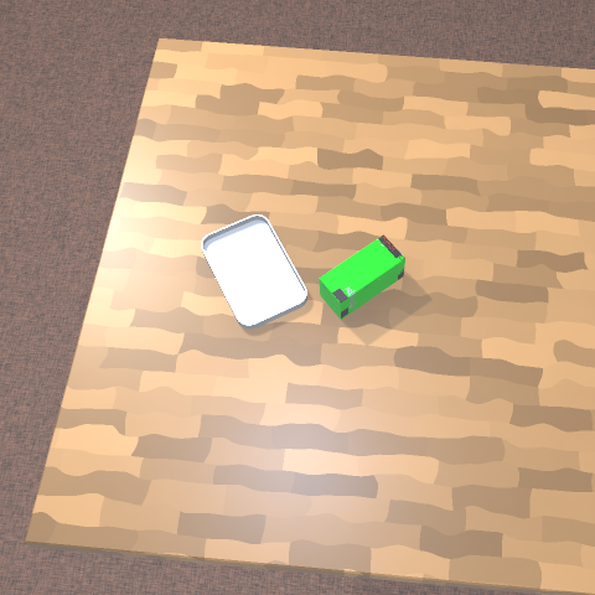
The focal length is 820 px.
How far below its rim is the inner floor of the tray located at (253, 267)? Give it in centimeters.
roughly 1 centimeter

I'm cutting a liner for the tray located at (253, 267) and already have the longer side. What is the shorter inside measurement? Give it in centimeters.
roughly 9 centimeters

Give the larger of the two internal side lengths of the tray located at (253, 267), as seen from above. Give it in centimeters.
roughly 14 centimeters

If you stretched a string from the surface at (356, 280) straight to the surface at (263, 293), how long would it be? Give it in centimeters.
roughly 12 centimeters

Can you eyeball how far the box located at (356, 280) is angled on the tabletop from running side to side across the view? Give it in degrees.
roughly 36°

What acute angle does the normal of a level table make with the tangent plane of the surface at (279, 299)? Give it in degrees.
roughly 90°

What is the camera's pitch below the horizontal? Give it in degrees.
roughly 63°

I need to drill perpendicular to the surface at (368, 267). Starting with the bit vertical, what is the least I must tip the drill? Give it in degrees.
roughly 0°

